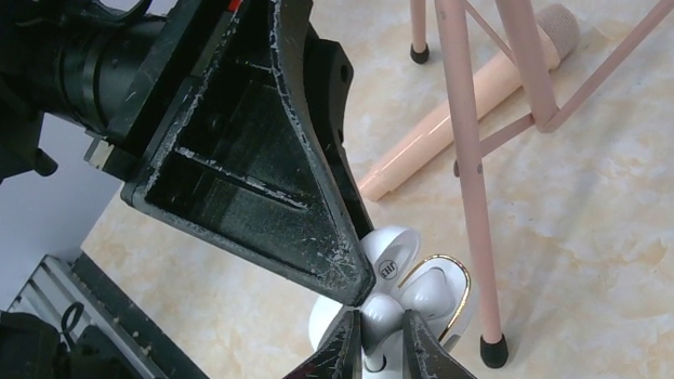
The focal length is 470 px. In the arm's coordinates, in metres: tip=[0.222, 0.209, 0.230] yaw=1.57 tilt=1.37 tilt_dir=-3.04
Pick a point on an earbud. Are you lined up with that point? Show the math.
Earbud: pixel (426, 296)
Going straight down, the gripper lands at: (384, 320)
Error right in the picture: about 0.012 m
Error up in the picture: about 0.008 m
Picture right, in the arm's axes = (cos(yaw), sin(yaw)) = (cos(1.57), sin(1.57)) = (0.001, 1.000)
Picture up, in the arm's axes = (-sin(yaw), cos(yaw)) = (-1.000, 0.001)
Move = error right * picture right + error up * picture up = 0.012 * (0.001, 1.000) + 0.008 * (-1.000, 0.001) = (-0.008, 0.012) m
New position = tip + move = (0.222, 0.209) + (-0.008, 0.012) = (0.214, 0.221) m
Length of the move = sqrt((-0.008)^2 + 0.012^2) = 0.014 m
Lined up (within 0.02 m)? 0.014 < 0.02, so yes
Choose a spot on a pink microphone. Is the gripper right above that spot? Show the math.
Pink microphone: pixel (497, 79)
Going straight down, the gripper lands at: (384, 320)
Error right in the picture: about 0.017 m
Error up in the picture: about 0.271 m
Picture right, in the arm's axes = (cos(yaw), sin(yaw)) = (cos(1.57), sin(1.57)) = (0.001, 1.000)
Picture up, in the arm's axes = (-sin(yaw), cos(yaw)) = (-1.000, 0.001)
Move = error right * picture right + error up * picture up = 0.017 * (0.001, 1.000) + 0.271 * (-1.000, 0.001) = (-0.271, 0.017) m
New position = tip + move = (0.222, 0.209) + (-0.271, 0.017) = (-0.049, 0.226) m
Length of the move = sqrt((-0.271)^2 + 0.017^2) = 0.272 m
Lined up (within 0.02 m)? 0.272 >= 0.02, so no
